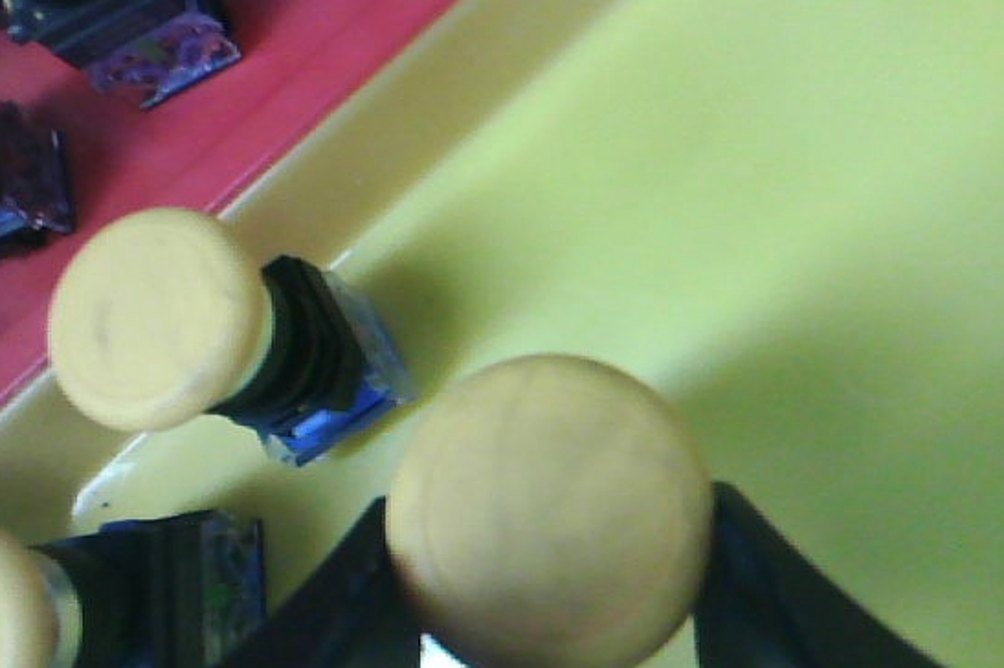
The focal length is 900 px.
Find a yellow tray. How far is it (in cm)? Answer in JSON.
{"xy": [784, 155], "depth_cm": 21.0}
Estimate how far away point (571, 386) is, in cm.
10.6
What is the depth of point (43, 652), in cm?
14.3
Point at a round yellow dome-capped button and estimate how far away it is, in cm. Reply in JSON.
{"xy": [160, 316], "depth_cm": 14.9}
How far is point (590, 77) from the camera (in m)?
0.226
